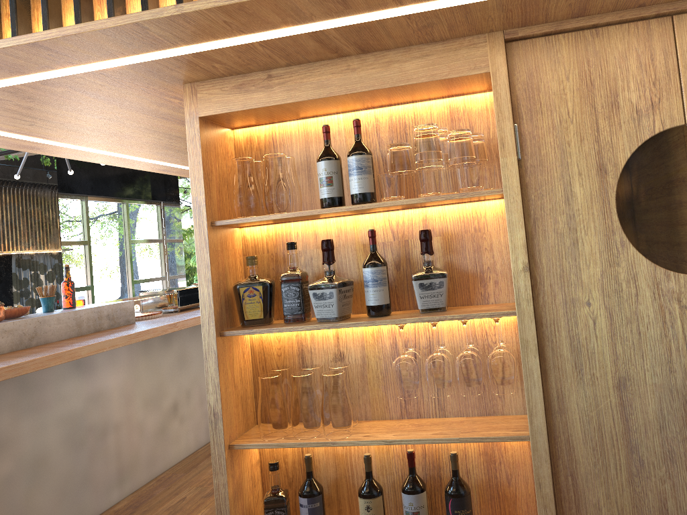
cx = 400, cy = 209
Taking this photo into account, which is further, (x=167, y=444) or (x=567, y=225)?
(x=167, y=444)

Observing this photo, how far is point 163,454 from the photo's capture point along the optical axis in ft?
13.4

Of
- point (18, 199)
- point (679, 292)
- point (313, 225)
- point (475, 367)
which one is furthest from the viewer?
point (18, 199)

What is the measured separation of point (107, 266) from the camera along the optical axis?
9.71 m

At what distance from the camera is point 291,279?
2.06m

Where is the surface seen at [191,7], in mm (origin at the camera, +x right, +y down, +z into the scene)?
(-522, -506, 1486)

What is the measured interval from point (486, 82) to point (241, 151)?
0.97m

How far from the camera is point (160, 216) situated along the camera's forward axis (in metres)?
11.2

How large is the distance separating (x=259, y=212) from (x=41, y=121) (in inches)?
41.5

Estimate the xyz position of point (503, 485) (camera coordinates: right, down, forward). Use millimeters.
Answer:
(354, 940, 2033)

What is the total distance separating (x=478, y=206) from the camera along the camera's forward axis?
6.84 ft

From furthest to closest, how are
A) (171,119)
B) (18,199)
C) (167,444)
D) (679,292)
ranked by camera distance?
(18,199) → (167,444) → (171,119) → (679,292)

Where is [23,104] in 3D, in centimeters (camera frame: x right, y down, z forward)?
(-135, -38, 213)

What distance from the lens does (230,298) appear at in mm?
2140

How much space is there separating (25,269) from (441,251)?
7400 millimetres

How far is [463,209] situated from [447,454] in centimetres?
86

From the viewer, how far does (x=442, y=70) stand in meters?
1.89

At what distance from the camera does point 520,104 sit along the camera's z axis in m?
1.86

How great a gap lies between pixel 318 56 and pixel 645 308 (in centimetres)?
128

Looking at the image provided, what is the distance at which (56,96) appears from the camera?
2.07m

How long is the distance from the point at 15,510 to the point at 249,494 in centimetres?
165

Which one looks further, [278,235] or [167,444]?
[167,444]

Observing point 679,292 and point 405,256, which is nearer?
point 679,292
